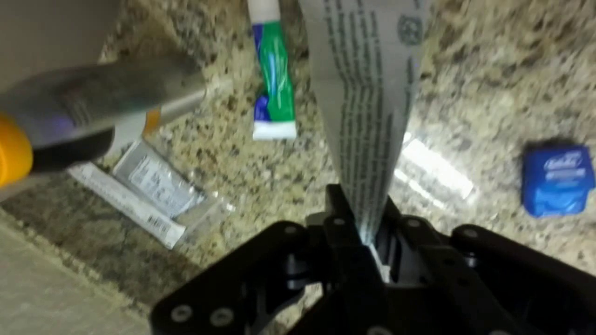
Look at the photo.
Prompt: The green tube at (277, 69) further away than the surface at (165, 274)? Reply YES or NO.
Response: NO

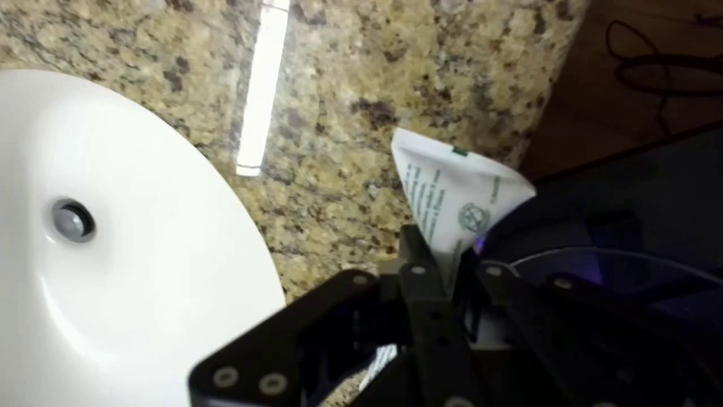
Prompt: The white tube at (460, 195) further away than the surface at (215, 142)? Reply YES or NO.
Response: NO

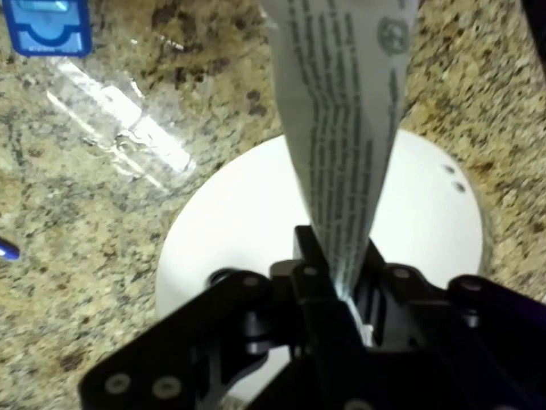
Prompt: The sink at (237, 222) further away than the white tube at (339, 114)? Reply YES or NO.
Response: YES

